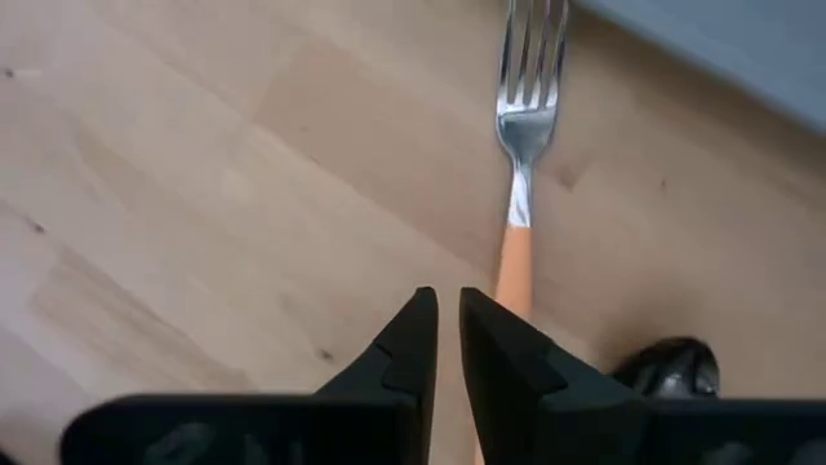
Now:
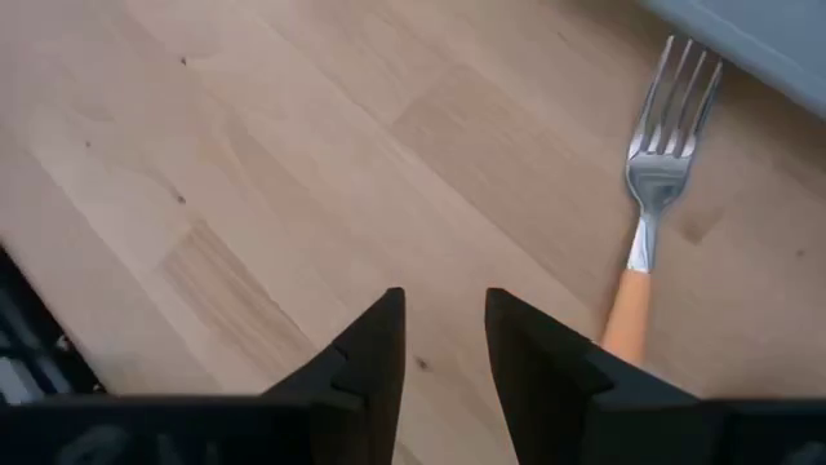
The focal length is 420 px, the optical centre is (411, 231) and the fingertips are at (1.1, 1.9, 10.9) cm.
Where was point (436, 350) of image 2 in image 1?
[341, 342]
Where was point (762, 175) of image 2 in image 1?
[621, 112]
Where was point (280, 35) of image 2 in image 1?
[117, 29]
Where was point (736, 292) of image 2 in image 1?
[612, 231]
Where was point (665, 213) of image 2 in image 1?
[538, 163]
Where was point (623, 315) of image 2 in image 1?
[510, 273]
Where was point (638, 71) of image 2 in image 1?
[492, 21]
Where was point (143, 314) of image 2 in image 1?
[22, 359]
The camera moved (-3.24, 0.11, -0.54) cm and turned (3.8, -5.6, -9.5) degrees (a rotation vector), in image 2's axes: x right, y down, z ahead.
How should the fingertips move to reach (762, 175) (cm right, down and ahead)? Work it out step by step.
Match in image 1: (621, 112)
Lens distortion: small
Corrected for the turn = (621, 112) rotated by (-3.8, 5.6, 9.5) degrees = (687, 177)
Parallax in x = 687 − 762 = -75 px
Pixels from centre = 687 − 411 = 276 px
Depth = (focal length × move right − pixels from centre × move ahead) ÷ parallax = (420 × (-3.24) − 276 × (-0.54)) ÷ (-75) = (-1360.8 − (-149.04)) ÷ (-75) = -1211.76 ÷ (-75) = 16.2 cm
Right of the camera ≈ 13.7 cm
Down from the camera ≈ -2.2 cm
Offset = (right, down, depth) − fingertips = (13.7, -2.2, 16.2) − (1.1, 1.9, 10.9) = (12.6, -4.1, 5.3) cm
Between the fingers? no
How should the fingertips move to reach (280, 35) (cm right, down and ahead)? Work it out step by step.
Match in image 1: (117, 29)
Lens distortion: small
Corrected for the turn = (117, 29) rotated by (-3.8, 5.6, 9.5) degrees = (213, 34)
Parallax in x = 213 − 280 = -67 px
Pixels from centre = 213 − 411 = -198 px
Depth = (focal length × move right − pixels from centre × move ahead) ÷ parallax = (420 × (-3.24) − (-198) × (-0.54)) ÷ (-67) = (-1360.8 − 106.92) ÷ (-67) = -1467.72 ÷ (-67) = 21.9 cm
Right of the camera = (x − centre x) × depth ÷ focal length = (280 − 411) × 21.9 ÷ 420 = -6.8 cm
Down from the camera = (y − centre y) × depth ÷ focal length = (35 − 231) × 21.9 ÷ 420 = -10.2 cm
Offset = (right, down, depth) − fingertips = (-6.8, -10.2, 21.9) − (1.1, 1.9, 10.9) = (-7.9, -12.1, 11.0) cm
Between the fingers? no
